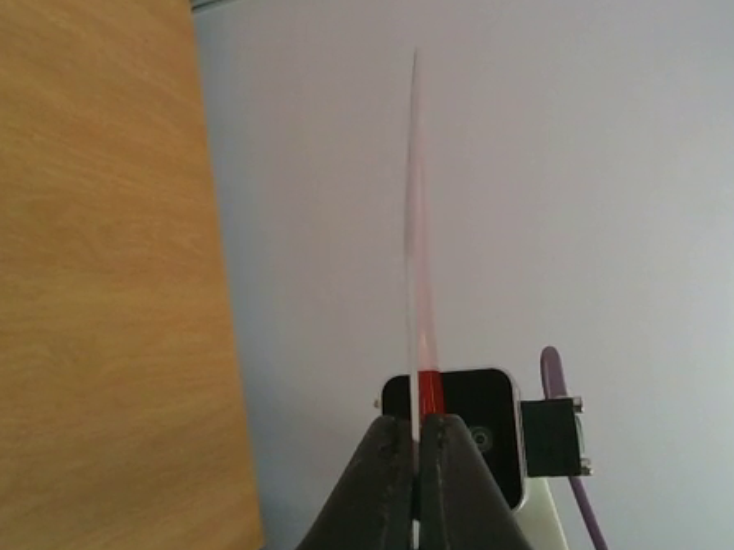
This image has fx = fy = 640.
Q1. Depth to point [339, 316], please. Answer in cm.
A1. 77.8 cm.

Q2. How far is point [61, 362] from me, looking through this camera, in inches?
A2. 20.2 in.

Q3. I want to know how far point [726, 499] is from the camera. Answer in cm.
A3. 65.1 cm.

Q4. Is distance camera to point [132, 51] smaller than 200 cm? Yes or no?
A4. Yes.

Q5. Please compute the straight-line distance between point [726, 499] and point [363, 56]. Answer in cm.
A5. 64.5 cm.

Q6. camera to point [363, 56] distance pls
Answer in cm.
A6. 79.1 cm.

